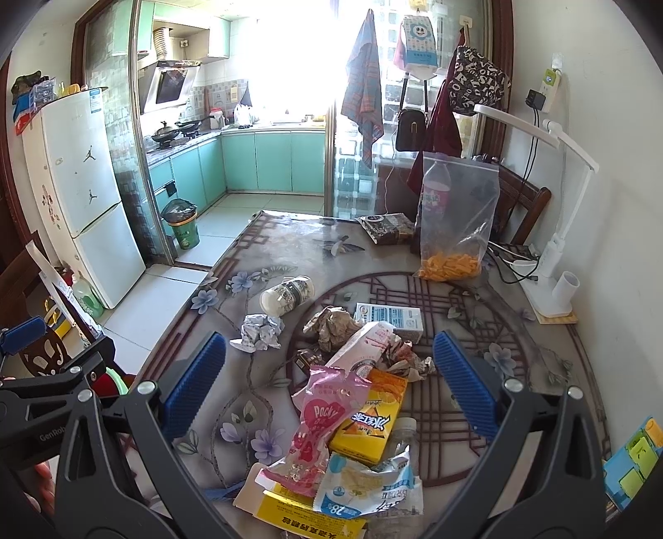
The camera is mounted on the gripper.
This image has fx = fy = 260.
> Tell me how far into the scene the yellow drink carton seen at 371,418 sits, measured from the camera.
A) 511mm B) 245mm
B
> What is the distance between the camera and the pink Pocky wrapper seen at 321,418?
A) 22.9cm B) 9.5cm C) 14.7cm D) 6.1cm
A
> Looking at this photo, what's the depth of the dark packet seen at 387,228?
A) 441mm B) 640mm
B
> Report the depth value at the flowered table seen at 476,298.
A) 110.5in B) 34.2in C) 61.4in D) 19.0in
D
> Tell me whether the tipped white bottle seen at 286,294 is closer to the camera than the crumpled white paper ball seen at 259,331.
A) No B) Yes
A
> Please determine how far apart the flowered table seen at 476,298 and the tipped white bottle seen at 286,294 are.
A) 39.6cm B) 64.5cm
A
